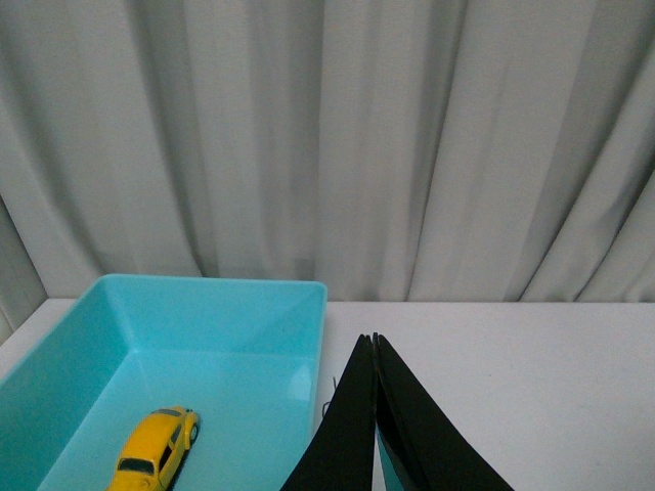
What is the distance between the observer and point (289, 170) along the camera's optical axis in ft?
1.505

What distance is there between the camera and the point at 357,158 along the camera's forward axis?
0.438 metres

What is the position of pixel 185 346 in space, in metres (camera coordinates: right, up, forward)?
(-0.165, -0.111, 0.475)

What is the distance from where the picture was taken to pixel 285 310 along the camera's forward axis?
43.8 centimetres

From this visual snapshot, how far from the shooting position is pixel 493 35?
36.8 centimetres

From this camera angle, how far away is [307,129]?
1.426 feet

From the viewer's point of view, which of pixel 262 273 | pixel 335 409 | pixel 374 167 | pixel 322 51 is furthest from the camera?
pixel 262 273

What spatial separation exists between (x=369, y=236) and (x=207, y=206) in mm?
199

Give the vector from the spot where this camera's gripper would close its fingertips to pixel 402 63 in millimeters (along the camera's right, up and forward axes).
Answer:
(63, 200, 285)

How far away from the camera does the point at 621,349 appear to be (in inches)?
19.43

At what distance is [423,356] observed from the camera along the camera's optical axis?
0.480 meters

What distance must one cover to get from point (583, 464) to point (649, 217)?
0.292 meters

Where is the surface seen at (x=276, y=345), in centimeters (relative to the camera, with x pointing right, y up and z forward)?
(-5.7, -10.7, 46.5)

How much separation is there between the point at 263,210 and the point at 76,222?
23.7 cm

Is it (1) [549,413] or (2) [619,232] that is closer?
(1) [549,413]

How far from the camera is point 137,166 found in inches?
17.18

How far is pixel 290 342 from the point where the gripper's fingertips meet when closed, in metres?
0.372

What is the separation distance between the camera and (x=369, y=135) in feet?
1.393

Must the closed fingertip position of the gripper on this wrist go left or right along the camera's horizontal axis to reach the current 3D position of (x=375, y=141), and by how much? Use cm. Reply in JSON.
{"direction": "right", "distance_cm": 4.1}

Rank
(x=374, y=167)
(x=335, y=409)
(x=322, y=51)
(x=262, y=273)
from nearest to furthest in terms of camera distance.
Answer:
(x=335, y=409) → (x=322, y=51) → (x=374, y=167) → (x=262, y=273)

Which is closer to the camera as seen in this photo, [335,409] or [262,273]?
[335,409]

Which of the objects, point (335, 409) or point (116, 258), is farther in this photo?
point (116, 258)

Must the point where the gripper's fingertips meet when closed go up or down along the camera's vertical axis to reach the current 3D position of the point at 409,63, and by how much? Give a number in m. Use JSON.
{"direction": "up", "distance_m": 0.200}

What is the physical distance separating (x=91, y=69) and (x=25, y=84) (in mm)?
82

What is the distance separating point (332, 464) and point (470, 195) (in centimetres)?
44.0

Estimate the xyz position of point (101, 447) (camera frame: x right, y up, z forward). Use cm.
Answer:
(-20.8, -18.1, 37.4)

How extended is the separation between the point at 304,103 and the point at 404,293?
285 millimetres
